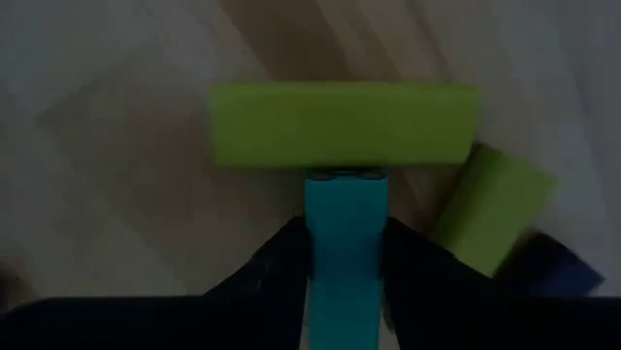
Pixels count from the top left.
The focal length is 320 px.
Calculate the distance from the spot at (507, 34) to the spot at (577, 272). (Unit: metres) -> 0.087m
Camera distance of the spot at (507, 34) (metres)? -> 0.099m
How much distance separates the camera from the spot at (291, 119) (metres)? -> 0.086m
How far does the spot at (299, 188) lie from the point of view of this shot (metres)? -> 0.111m
Out of the spot at (154, 67) and the spot at (107, 270), which one is the farther away? -> the spot at (107, 270)
What's the camera's distance to the spot at (433, 57) (metres)? -> 0.100m
